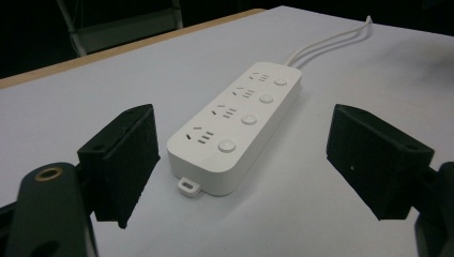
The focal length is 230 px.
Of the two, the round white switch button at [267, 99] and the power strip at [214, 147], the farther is the round white switch button.
